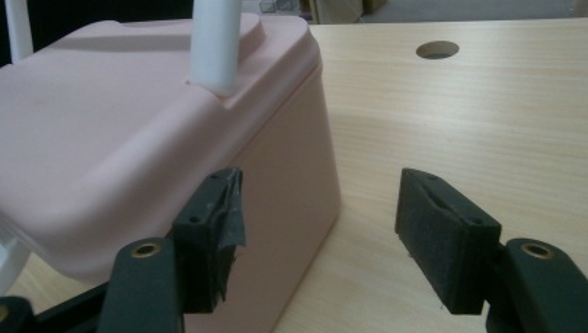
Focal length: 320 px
How far is it from the surface at (469, 141) over to the surface at (395, 246)?
Answer: roughly 12.4 cm
Estimate how far the surface at (79, 178) lies from the surface at (435, 82) in the physical scene.
Answer: roughly 35.0 cm
Measure how far the surface at (90, 295) and the surface at (482, 16) are from each other.
Answer: roughly 213.7 cm
What's nearer the camera in this picture, the surface at (482, 16) or the surface at (435, 82)?
Answer: the surface at (435, 82)
Is the distance from the camera to the surface at (287, 128) greater than the distance to the surface at (395, 246)?
Answer: no
